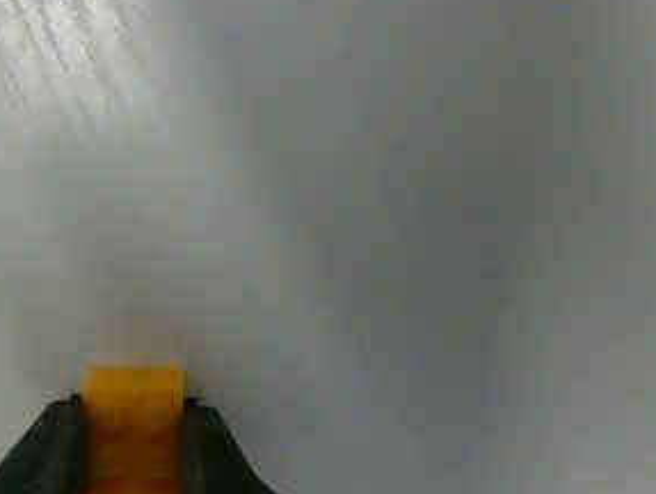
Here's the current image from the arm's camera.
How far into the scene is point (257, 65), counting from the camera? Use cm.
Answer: 13.4
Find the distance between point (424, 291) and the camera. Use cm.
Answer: 14.6
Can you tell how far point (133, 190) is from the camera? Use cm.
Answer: 13.6
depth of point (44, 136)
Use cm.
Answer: 13.3
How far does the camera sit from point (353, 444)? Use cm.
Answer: 15.1
